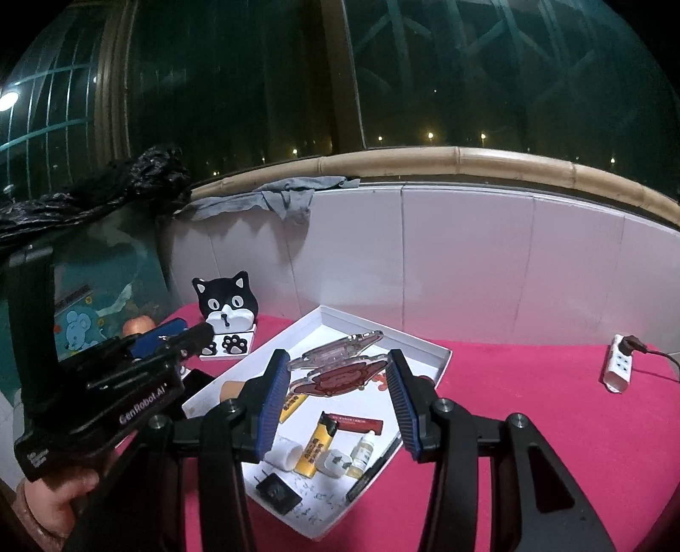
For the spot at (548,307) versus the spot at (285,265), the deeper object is the spot at (285,265).
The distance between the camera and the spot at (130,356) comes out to 14.5 centimetres.
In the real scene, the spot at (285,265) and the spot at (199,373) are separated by 24.7 centimetres, point to point.
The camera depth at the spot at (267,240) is 45.4 centimetres.
